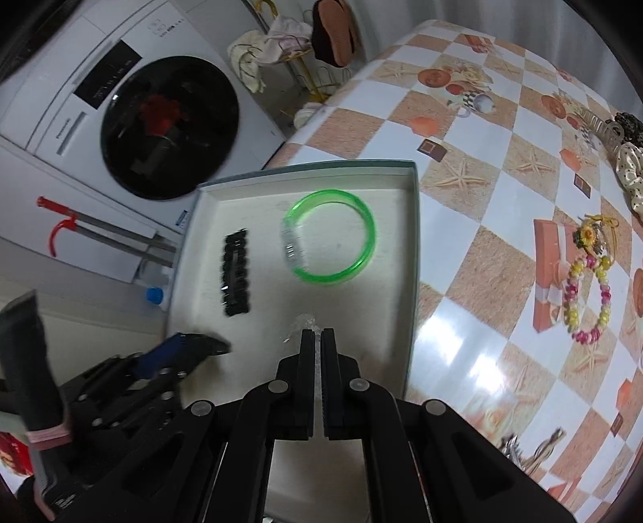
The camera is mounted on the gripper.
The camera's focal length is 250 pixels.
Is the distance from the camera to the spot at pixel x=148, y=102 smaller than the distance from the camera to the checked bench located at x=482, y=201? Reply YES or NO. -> NO
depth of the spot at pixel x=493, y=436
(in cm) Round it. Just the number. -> 12
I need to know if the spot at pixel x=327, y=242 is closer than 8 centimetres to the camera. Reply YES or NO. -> NO
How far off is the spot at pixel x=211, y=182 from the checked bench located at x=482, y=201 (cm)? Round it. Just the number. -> 26
